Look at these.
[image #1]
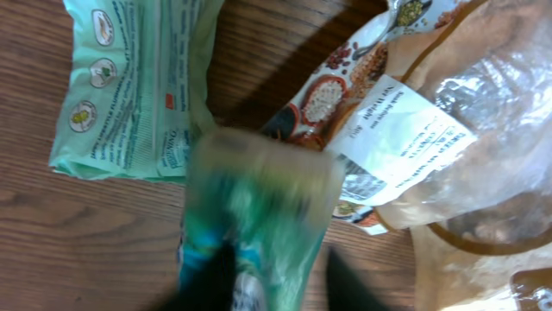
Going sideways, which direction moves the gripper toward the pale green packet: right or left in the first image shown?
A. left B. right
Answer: A
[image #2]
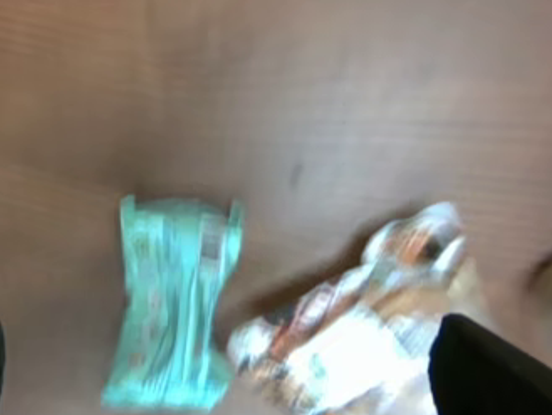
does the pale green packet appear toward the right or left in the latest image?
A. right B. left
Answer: B
